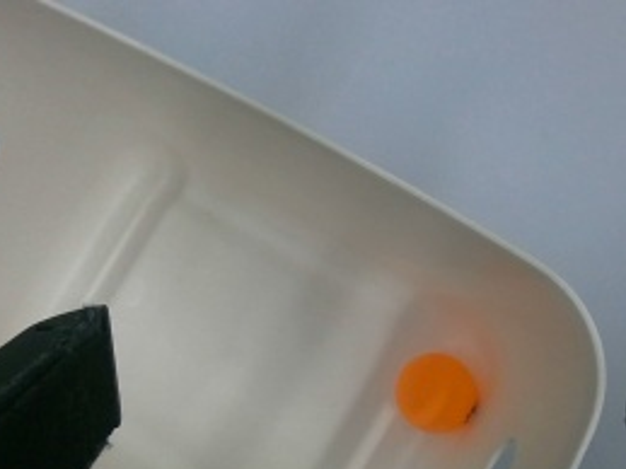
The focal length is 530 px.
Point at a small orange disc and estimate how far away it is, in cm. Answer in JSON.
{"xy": [438, 390], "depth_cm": 26.7}
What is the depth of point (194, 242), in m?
0.31
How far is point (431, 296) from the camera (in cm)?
29.0
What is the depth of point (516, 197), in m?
0.29
